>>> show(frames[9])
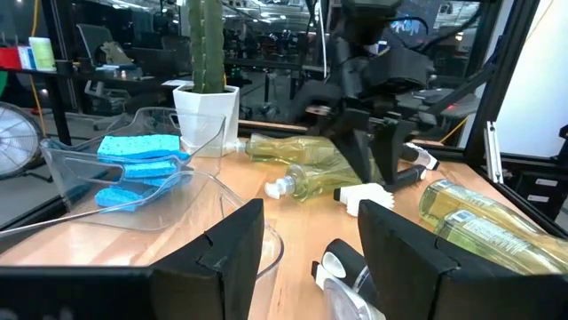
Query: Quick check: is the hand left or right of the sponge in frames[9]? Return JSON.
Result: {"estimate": "right"}
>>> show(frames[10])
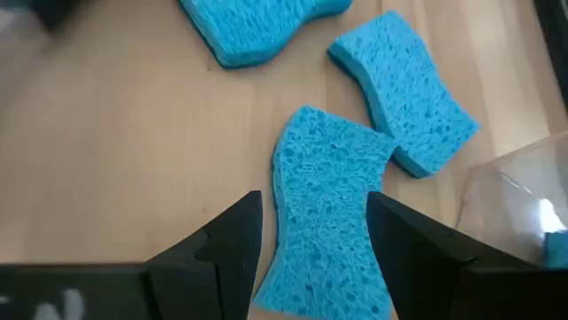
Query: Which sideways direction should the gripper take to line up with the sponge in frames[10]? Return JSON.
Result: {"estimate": "right"}
